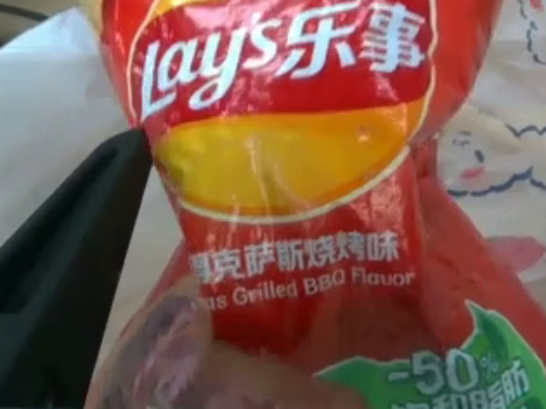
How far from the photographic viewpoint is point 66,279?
8.4 cm

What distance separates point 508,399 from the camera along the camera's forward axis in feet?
0.379

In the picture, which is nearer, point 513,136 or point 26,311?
point 26,311

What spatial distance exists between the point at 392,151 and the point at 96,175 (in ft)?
0.176

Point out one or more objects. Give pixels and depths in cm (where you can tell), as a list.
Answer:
- red chips bag [283,115]: 10.8 cm
- green label [458,383]

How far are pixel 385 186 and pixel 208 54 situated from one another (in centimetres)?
4.6

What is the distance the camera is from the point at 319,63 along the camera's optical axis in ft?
0.358

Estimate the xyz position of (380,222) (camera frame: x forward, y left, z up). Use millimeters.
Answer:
(104, -20, -3)

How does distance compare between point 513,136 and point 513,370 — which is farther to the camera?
point 513,136

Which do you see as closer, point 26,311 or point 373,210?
point 26,311

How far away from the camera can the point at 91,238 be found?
9.2 centimetres

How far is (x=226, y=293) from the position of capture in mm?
113

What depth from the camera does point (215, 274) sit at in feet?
0.371

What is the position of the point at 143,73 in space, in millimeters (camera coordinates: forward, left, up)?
(126, 28, 29)

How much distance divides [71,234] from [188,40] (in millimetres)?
52

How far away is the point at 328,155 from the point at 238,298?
0.033 meters

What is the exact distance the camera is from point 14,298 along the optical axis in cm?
8.3

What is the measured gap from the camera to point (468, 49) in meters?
0.117
